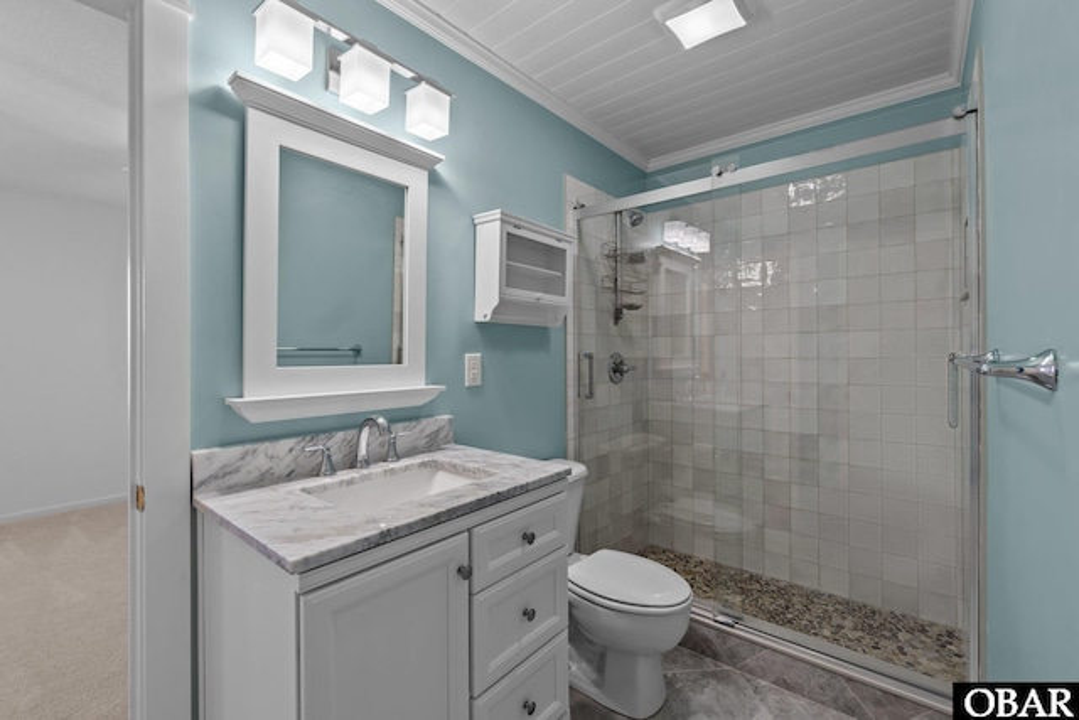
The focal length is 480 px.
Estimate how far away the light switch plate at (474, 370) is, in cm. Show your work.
Edges: (473, 352), (474, 387)
True size ≈ 14.0 cm
Apparent size = sqrt((474 - 473)^2 + (387 - 352)^2) = 35 px
Distance from the camera = focal length * true size / apparent size = 480 * 14.0 / 35 = 192.0 cm
